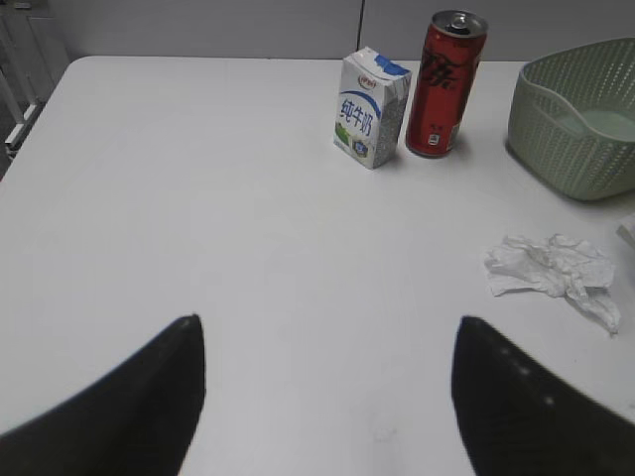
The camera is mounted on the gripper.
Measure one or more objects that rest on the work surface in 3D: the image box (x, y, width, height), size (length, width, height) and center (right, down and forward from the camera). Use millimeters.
- crumpled white tissue: [484, 234, 136, 100]; [107, 75, 17]; [202, 26, 423] mm

